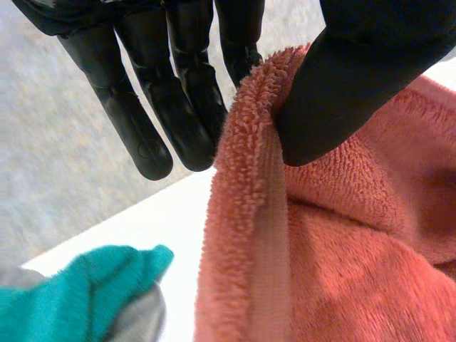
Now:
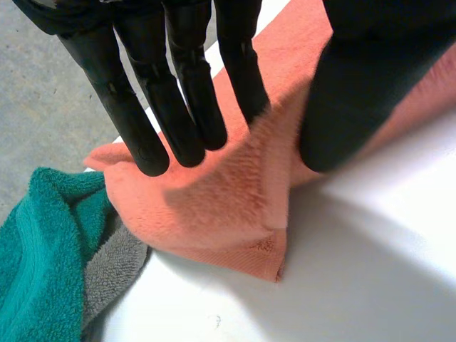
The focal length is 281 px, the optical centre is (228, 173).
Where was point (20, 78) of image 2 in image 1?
[77, 134]
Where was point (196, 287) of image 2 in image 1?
out of view
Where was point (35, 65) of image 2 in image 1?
[94, 126]
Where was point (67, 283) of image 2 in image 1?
out of view
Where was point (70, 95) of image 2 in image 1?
[113, 156]
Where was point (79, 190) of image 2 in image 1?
[99, 277]
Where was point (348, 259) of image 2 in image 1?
out of view
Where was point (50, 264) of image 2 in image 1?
out of view
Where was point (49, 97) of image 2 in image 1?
[94, 154]
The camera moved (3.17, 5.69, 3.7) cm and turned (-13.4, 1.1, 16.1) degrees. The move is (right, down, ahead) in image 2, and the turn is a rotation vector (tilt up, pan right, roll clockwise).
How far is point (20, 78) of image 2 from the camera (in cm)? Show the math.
In image 1: (77, 134)
Lens distortion: small
Corrected for the turn = (77, 134) rotated by (13.4, -1.1, -16.1) degrees = (49, 112)
Disparity in y = 112 - 78 = 34 px
Pixels from centre = 112 - 173 = -61 px
Depth = (focal length × move down - pixels from centre × move ahead) / disparity = (281 × 5.69 - (-61) × 3.7) / 34 = (1598.89 - (-225.7)) / 34 = 1824.59 / 34 = 53.7 cm
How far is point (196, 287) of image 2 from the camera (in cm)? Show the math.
In image 1: out of view, so can't triangulate
Estimated depth ≈ 18.5 cm
